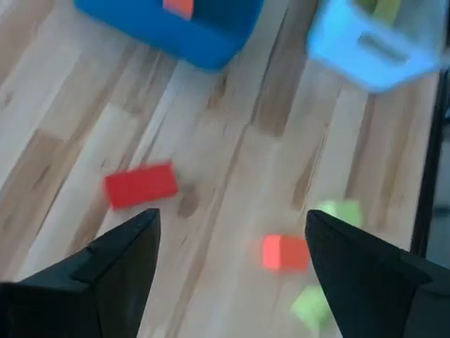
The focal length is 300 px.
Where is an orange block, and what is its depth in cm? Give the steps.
Position in the image: (285, 248)
Edges: (285, 236), (285, 269)
Apparent span = 269 − 236 = 33 px
Actual span ≈ 2.9 cm
Depth = focal length × actual span ÷ apparent span = 300 × 2.9 ÷ 33 = 26.4 cm
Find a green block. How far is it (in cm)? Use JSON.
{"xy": [345, 210], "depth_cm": 29.4}
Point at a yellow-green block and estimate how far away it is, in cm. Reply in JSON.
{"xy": [309, 308], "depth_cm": 28.4}
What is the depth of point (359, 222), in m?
0.29
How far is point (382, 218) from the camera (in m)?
0.33
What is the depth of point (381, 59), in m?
0.32
